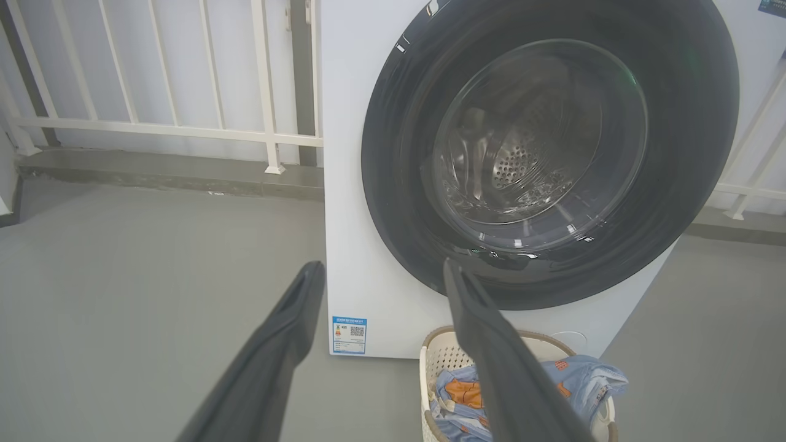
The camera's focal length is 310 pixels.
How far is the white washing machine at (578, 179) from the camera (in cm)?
40.9
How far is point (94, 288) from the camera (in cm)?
72.3
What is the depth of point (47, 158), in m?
1.151
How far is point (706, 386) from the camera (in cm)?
62.4
